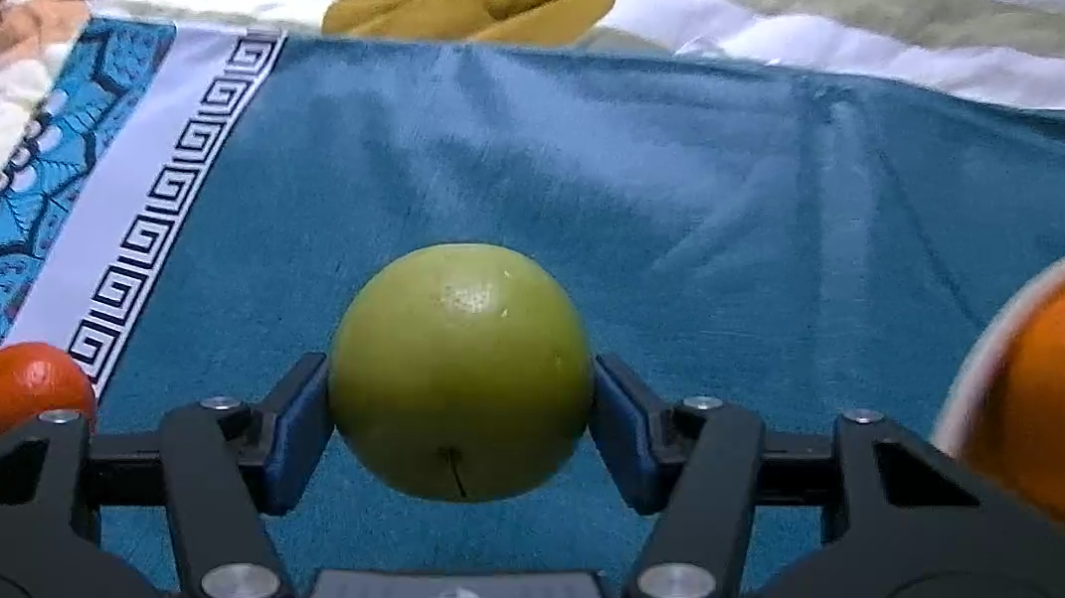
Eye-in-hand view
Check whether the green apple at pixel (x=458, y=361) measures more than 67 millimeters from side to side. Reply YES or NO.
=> NO
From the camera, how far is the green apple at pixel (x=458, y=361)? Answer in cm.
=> 11.4
